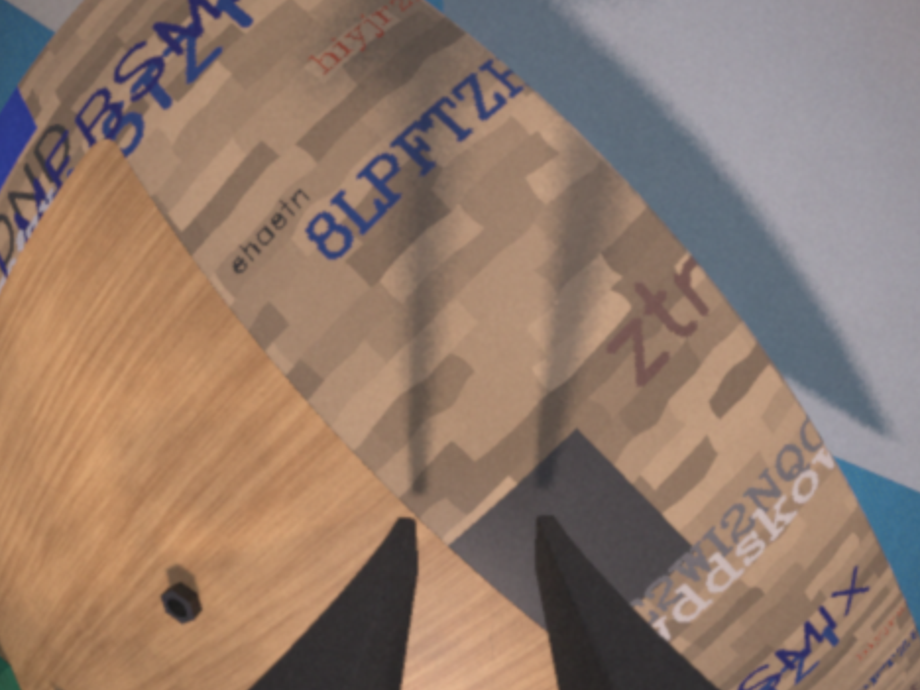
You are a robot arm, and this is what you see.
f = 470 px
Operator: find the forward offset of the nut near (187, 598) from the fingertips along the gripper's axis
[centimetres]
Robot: The nut near (187, 598) is 0.5 cm ahead.
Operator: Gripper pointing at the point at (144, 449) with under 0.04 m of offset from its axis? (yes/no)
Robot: no
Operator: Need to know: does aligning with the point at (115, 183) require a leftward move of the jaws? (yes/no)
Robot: yes
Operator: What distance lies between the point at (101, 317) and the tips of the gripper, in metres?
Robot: 0.135 m in a straight line.
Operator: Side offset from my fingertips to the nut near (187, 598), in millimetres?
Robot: Close to 96 mm to the left.
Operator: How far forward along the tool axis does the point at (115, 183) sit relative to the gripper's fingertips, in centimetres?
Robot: Around 1.2 cm forward.
